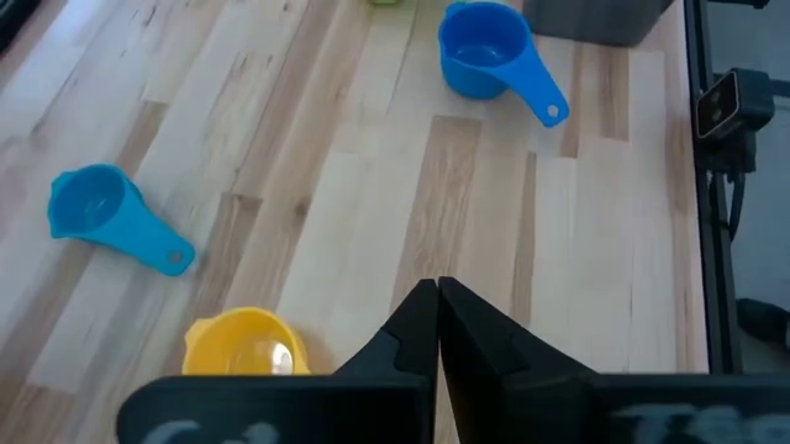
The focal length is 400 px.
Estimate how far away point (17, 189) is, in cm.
37.5
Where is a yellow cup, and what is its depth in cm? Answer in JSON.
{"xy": [242, 343], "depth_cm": 29.8}
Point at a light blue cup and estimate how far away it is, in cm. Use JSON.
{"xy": [96, 211], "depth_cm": 35.4}
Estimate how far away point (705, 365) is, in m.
0.280
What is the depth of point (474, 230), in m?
0.332
